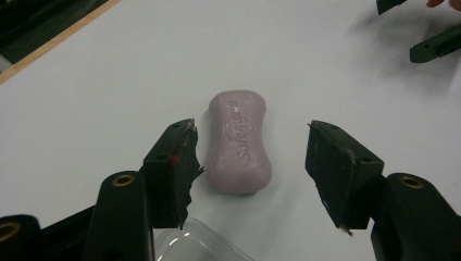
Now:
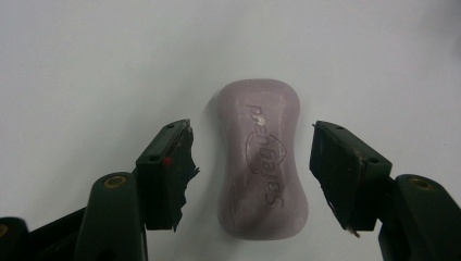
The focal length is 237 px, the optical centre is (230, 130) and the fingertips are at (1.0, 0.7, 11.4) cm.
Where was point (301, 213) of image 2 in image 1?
[264, 167]
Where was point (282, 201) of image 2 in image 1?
[248, 156]
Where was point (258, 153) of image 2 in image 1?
[233, 127]
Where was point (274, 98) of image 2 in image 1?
[245, 96]
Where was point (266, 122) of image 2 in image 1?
[240, 110]
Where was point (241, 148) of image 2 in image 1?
[223, 125]
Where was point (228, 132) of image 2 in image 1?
[216, 119]
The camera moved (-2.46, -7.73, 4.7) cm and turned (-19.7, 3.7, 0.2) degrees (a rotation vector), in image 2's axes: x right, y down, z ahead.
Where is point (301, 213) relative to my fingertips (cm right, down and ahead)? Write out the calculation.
In image 1: (264, 167)
Lens distortion: small
With the camera's turn undone = (264, 167) rotated by (19.7, -3.7, -0.2) degrees = (248, 85)
Parallax in y = 85 − 213 = -128 px
Pixels from centre = 85 − 130 = -45 px
Depth = (focal length × move down − pixels from centre × move ahead) / parallax = (237 × (-7.73) − (-45) × 4.7) / (-128) = (-1832.01 − (-211.5)) / (-128) = -1620.51 / (-128) = 12.7 cm
Right of the camera = (x − centre x) × depth / focal length = (301 − 230) × 12.7 / 237 = 3.8 cm
Down from the camera = (y − centre y) × depth / focal length = (213 − 130) × 12.7 / 237 = 4.4 cm
From the fingertips = (right, down, depth) − fingertips = (3.8, 4.4, 12.7) − (1.0, 0.7, 11.4) = (2.8, 3.7, 1.3) cm
Between the fingers? no
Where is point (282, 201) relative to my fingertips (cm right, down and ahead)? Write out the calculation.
In image 1: (248, 156)
Lens distortion: small
With the camera's turn undone = (248, 156) rotated by (19.7, -3.7, -0.2) degrees = (233, 73)
Parallax in y = 73 − 201 = -128 px
Pixels from centre = 73 − 130 = -57 px
Depth = (focal length × move down − pixels from centre × move ahead) / parallax = (237 × (-7.73) − (-57) × 4.7) / (-128) = (-1832.01 − (-267.9)) / (-128) = -1564.11 / (-128) = 12.2 cm
Right of the camera = (x − centre x) × depth / focal length = (282 − 230) × 12.2 / 237 = 2.7 cm
Down from the camera = (y − centre y) × depth / focal length = (201 − 130) × 12.2 / 237 = 3.7 cm
From the fingertips = (right, down, depth) − fingertips = (2.7, 3.7, 12.2) − (1.0, 0.7, 11.4) = (1.7, 3.0, 0.8) cm
Between the fingers? no
